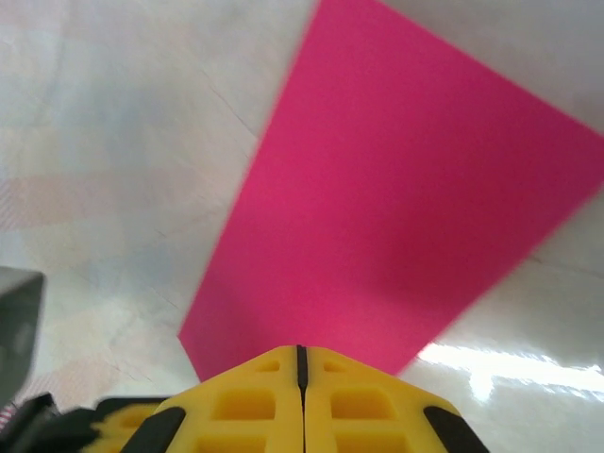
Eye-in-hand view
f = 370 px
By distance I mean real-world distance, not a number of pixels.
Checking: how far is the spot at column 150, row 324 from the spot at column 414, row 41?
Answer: Just about 8.7 inches.
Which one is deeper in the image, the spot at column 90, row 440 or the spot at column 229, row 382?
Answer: That's the spot at column 90, row 440.
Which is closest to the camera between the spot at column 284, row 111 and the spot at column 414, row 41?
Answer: The spot at column 414, row 41 is nearer.
